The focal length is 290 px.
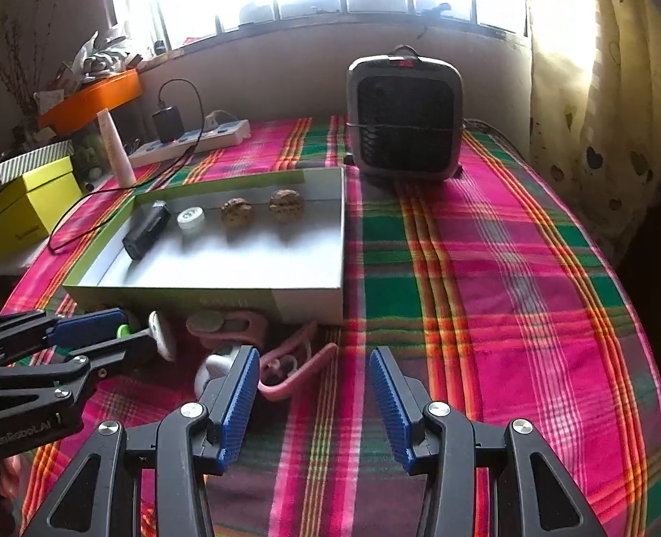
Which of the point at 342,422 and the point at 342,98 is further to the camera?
the point at 342,98

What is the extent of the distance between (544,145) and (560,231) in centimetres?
45.9

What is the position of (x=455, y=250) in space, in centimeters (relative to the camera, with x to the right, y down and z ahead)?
(10.0, -1.5, 21.8)

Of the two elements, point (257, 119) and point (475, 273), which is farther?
point (257, 119)

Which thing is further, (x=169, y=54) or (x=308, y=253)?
(x=169, y=54)

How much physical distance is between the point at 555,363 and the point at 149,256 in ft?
1.12

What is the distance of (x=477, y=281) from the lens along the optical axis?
19.3 cm

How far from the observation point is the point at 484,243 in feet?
0.73

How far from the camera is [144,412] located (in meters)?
0.14

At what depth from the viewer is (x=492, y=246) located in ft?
0.72

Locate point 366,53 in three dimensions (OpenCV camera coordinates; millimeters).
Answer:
(79, -434, 470)

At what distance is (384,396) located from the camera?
0.304 feet

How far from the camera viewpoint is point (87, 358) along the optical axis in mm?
96

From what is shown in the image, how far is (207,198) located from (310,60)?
423mm

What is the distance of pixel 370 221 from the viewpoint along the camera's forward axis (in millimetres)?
252

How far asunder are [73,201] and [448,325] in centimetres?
64.8

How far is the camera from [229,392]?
3.23 inches
